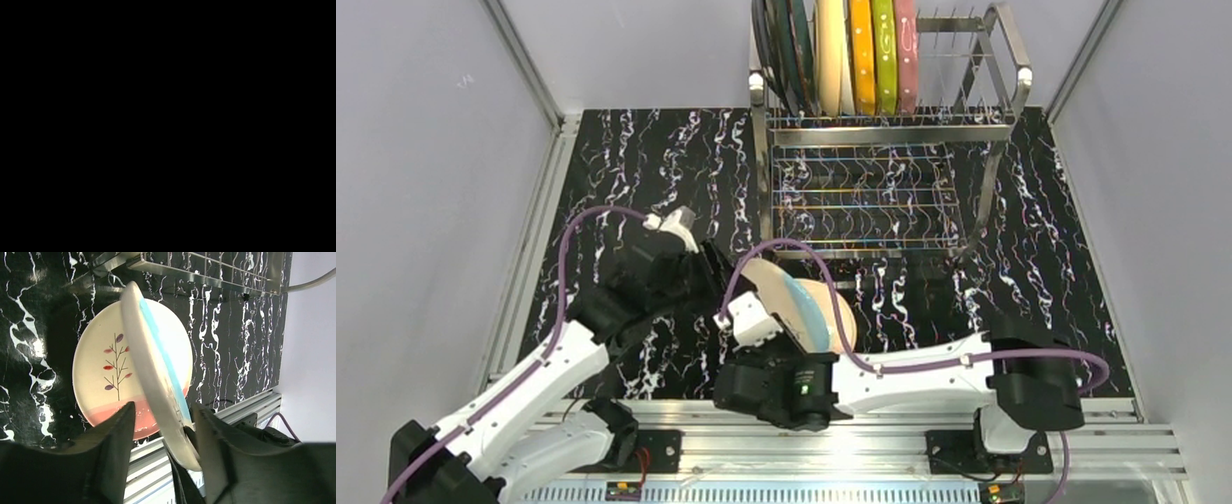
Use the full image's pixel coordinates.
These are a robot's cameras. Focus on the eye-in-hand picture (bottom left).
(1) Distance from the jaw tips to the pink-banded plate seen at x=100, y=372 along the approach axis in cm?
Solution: 9.6
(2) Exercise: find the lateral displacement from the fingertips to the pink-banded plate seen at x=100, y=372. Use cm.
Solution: left 8.7
